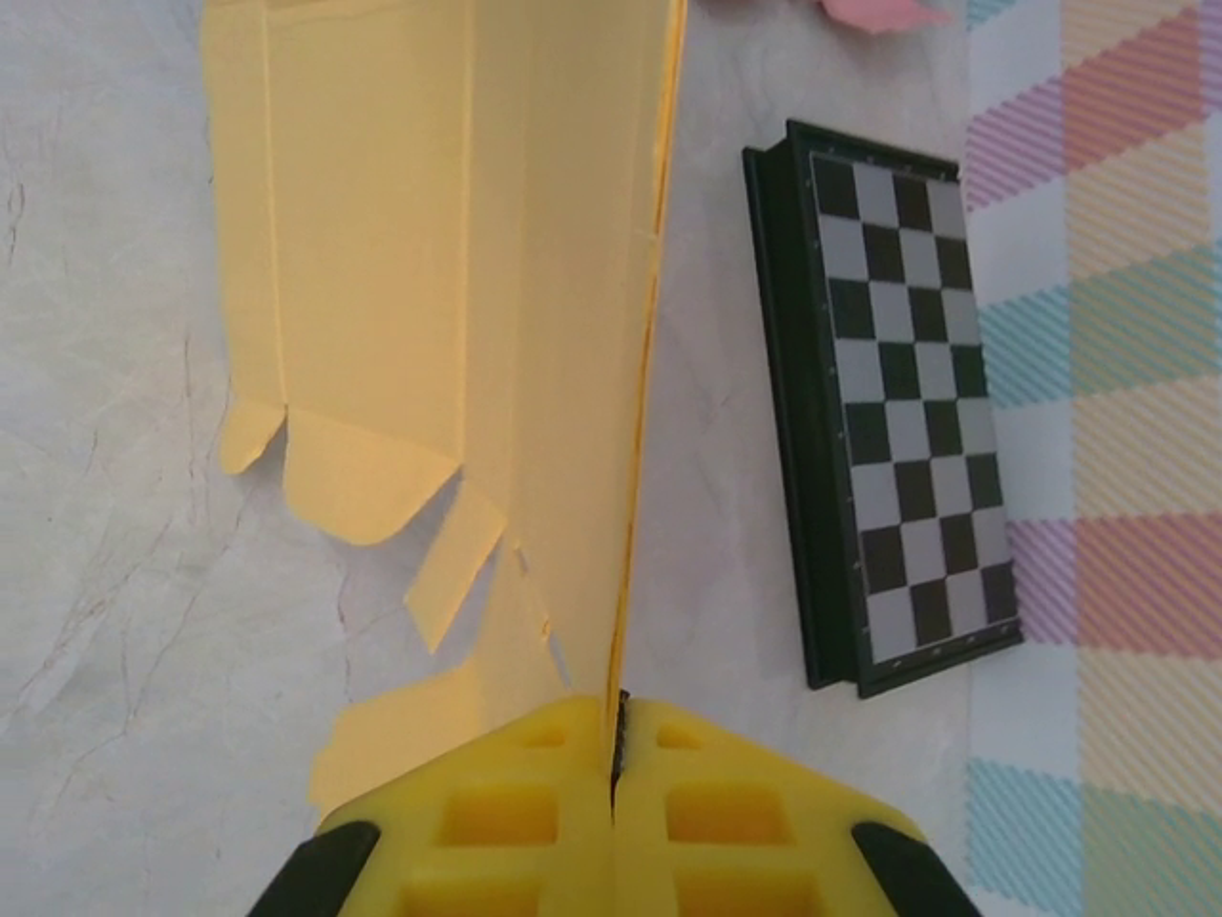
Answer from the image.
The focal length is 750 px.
How long is the chessboard seen at (x=860, y=228) in actual size?
1: 209mm 2: 350mm 3: 587mm
2
